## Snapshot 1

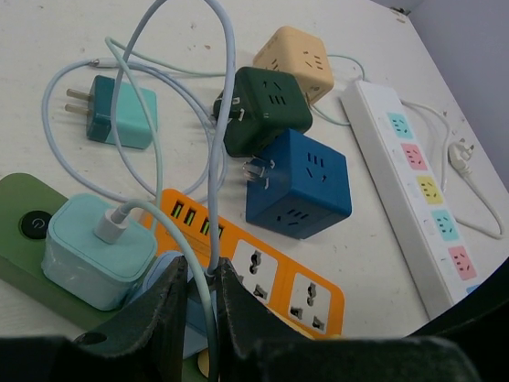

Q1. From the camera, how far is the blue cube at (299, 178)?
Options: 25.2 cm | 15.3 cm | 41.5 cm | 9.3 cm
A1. 25.2 cm

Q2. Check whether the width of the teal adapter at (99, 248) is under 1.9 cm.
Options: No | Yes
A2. No

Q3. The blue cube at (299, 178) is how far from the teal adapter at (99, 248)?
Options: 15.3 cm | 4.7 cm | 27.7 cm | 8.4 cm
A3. 15.3 cm

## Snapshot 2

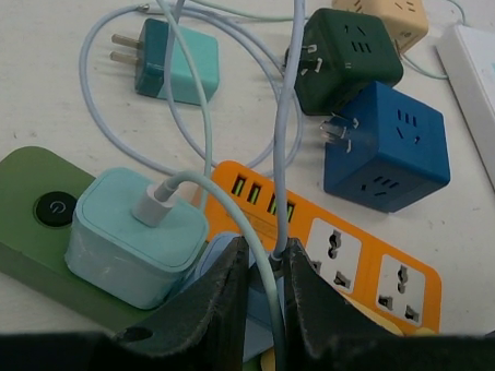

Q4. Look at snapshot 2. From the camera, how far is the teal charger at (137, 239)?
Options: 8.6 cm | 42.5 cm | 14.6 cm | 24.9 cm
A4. 14.6 cm

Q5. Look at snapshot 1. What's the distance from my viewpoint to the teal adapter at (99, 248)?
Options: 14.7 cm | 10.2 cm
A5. 14.7 cm

